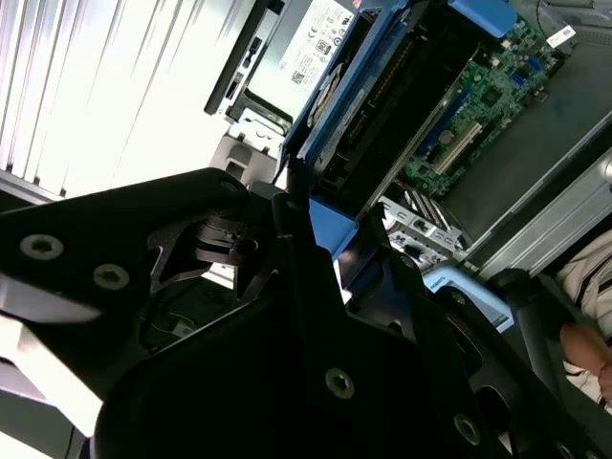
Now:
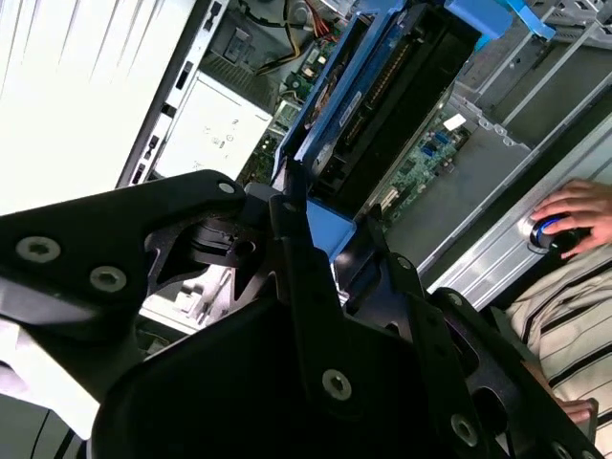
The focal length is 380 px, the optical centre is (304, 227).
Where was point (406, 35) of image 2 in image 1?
moved
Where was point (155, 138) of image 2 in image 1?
[257, 40]
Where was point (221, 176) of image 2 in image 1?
on the gripper
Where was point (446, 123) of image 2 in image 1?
[548, 41]
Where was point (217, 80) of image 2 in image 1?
out of view
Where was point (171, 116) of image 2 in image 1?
[278, 12]
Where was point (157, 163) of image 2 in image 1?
[253, 75]
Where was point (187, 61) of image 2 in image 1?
out of view
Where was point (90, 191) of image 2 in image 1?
[179, 108]
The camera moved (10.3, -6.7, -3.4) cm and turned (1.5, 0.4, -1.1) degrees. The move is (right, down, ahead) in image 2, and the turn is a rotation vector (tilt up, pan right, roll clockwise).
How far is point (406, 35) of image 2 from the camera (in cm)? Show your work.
In image 1: it moved, so can't triangulate
Depth by eye ≈ 12.2 cm
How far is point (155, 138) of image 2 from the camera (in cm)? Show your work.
In image 1: (257, 40)
Lens distortion: small
Without the rotation = (257, 40) rotated by (-1.5, -0.4, 1.1) degrees = (258, 51)
Parallax in x = 258 − 155 = 103 px
Pixels from centre = 258 − 304 = -46 px
Depth = (focal length × move right − pixels from centre × move ahead) / parallax = (380 × 10.3 − (-46) × (-3.4)) / 103 = (3914 − 156.4) / 103 = 3757.6 / 103 = 36.5 cm
